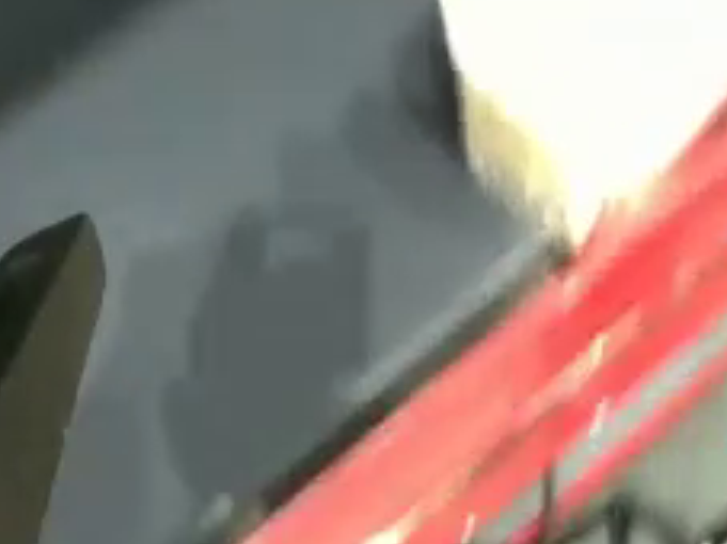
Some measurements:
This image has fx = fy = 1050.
please estimate depth for the point at (209,411)
Give it in centimeters. Digits only.
28.9
Depth to the point at (158,398), please. Give it in centimeters. Digits only.
29.1
If you measured straight from the point at (261,520) to the point at (293,190) with a ruler, what would you get? Give it in centimeters. Digits only.
9.3
The point at (132,139) is how far from the camera? Give it in centimeters. Digits only.
31.7
Say the depth of the point at (261,520). Give it in centimeters. Digits only.
28.0
From the camera, how far is the point at (190,84)? Give it in centimeters. Digits only.
31.9
How far into the scene is the point at (155,251), counting from the camera? Give it in centimeters. Digits only.
30.5
